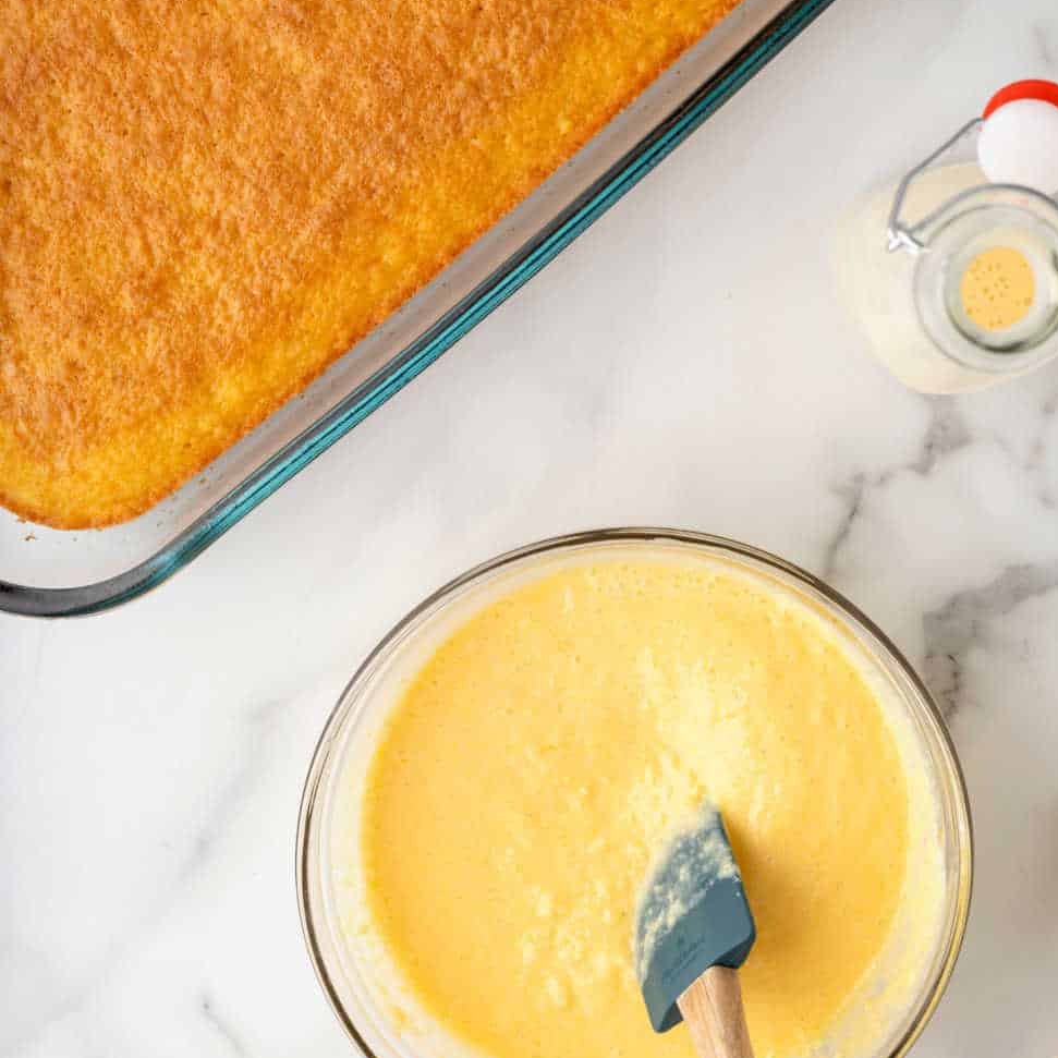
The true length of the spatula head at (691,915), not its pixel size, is 6 cm.
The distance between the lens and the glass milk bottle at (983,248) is 56 cm.
